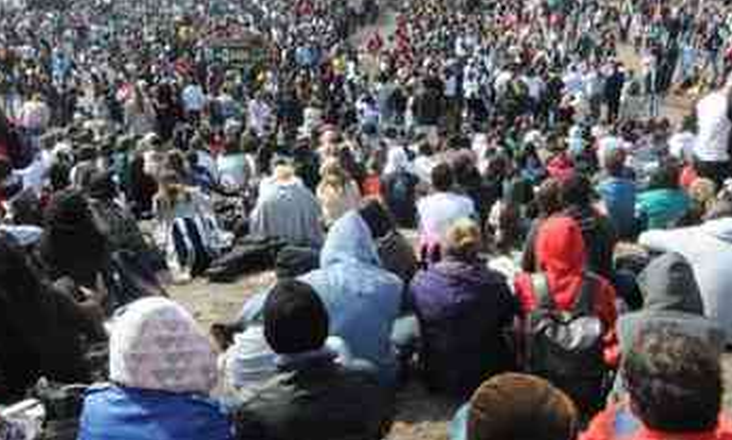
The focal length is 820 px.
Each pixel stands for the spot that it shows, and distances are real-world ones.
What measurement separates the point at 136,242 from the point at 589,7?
2691 cm

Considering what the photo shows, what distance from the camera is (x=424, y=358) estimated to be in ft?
15.2

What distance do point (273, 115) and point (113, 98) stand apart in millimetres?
4260

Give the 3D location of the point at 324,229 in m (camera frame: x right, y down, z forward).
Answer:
(-0.36, 0.08, 7.32)

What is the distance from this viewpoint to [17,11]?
3578 centimetres

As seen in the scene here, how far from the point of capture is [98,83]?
2171 cm

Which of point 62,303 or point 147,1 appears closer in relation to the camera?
point 62,303

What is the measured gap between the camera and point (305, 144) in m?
10.7

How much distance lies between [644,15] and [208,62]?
48.1ft

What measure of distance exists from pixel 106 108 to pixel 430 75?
25.7 feet

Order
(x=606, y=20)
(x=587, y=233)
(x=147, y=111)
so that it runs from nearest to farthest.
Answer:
(x=587, y=233) → (x=147, y=111) → (x=606, y=20)

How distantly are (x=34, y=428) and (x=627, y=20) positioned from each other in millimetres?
28560

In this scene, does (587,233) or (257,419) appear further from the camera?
(587,233)

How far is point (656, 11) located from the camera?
1065 inches

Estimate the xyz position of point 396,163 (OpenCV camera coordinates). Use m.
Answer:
(0.37, -0.67, 9.84)

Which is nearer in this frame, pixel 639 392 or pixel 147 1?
pixel 639 392

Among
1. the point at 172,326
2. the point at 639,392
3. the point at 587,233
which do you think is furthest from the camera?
the point at 587,233

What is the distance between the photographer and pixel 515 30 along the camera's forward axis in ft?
92.0

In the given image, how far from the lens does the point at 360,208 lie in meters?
6.66

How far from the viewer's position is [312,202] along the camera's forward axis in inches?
277

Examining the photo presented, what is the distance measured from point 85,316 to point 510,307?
88.7 inches

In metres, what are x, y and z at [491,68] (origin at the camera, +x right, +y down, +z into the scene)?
(3.29, -3.95, 21.33)

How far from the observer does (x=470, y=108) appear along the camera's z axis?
18386mm
